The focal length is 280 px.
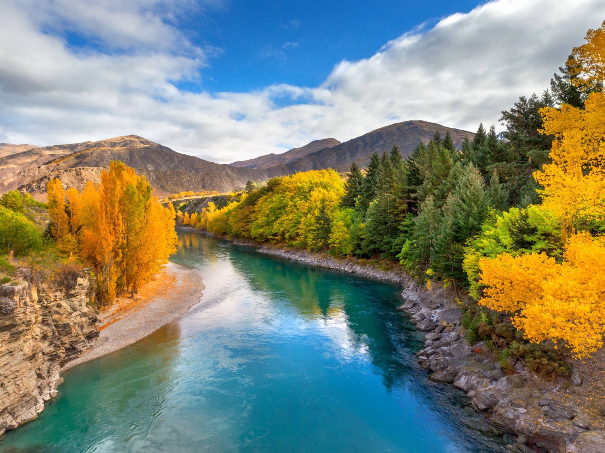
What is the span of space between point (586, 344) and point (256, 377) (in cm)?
1516

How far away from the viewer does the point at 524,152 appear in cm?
2889

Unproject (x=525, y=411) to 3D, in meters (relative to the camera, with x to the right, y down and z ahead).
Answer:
(9.27, 7.71, 11.79)

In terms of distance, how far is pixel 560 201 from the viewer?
11344 millimetres

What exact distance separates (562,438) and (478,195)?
17.6 meters

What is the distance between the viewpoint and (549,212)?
14227 mm

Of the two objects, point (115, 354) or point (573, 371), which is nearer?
point (573, 371)

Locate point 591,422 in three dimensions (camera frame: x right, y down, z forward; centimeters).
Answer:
(1040, 706, 1018)

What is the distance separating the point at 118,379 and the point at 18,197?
18.0 metres

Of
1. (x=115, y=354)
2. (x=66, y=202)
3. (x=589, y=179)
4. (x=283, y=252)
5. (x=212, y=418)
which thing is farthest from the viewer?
(x=283, y=252)

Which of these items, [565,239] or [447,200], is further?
[447,200]

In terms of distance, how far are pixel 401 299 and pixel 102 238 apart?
28196mm

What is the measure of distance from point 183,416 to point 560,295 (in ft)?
54.7

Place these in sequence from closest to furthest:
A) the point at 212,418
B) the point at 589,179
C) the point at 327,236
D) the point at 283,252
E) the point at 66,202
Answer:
1. the point at 589,179
2. the point at 212,418
3. the point at 66,202
4. the point at 327,236
5. the point at 283,252

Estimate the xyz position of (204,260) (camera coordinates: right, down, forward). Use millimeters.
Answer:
(-18740, 6447, 53875)

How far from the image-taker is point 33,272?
15500 millimetres

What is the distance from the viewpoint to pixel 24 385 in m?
13.2

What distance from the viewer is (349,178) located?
5350 cm

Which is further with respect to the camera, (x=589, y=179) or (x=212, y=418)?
(x=212, y=418)

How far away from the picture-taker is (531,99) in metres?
30.9

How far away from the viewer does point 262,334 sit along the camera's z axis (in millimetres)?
22062

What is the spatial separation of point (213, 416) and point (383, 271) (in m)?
29.8

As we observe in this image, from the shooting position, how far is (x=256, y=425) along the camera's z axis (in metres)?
12.7
